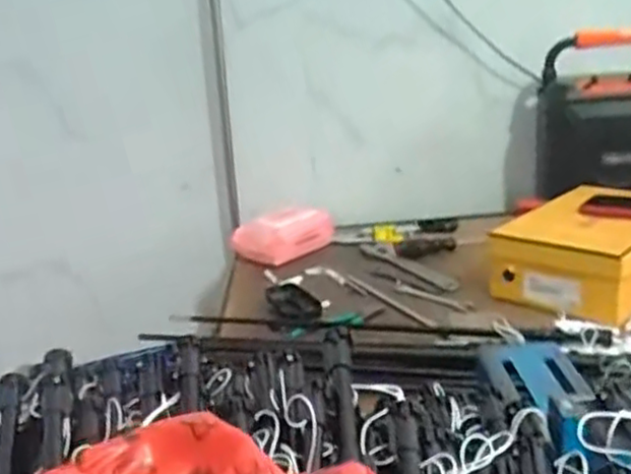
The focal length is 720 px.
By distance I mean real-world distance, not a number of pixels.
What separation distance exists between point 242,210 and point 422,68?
0.527 metres

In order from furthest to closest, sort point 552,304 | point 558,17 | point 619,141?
1. point 558,17
2. point 619,141
3. point 552,304

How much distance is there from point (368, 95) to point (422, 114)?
0.130 metres

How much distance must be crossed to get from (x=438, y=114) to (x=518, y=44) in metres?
0.222

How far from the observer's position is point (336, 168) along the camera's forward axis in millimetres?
1676

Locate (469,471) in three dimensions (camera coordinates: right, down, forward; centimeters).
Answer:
(9.7, 14.7, 45.4)

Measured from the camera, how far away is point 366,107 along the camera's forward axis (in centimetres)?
162.6

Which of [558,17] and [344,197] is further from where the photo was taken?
[344,197]

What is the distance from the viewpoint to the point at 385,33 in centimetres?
156.7

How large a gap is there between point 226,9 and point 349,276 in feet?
1.780

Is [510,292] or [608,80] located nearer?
[510,292]

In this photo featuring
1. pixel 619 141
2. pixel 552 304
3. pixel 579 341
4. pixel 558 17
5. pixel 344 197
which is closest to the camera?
pixel 579 341

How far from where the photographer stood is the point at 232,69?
145.8 centimetres

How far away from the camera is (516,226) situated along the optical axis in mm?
1109

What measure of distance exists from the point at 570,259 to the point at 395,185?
0.696 metres

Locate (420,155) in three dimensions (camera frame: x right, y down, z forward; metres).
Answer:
(0.242, -0.190, 1.674)

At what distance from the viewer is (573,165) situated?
131.8 cm

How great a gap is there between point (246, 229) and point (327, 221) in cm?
15.7

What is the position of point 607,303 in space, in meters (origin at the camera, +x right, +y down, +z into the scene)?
(0.388, 0.089, 0.974)

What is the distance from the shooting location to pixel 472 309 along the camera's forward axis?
3.592 ft

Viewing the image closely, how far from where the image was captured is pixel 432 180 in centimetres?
171.2

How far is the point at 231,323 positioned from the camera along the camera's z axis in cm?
105.5

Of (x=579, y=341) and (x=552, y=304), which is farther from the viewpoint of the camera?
(x=552, y=304)
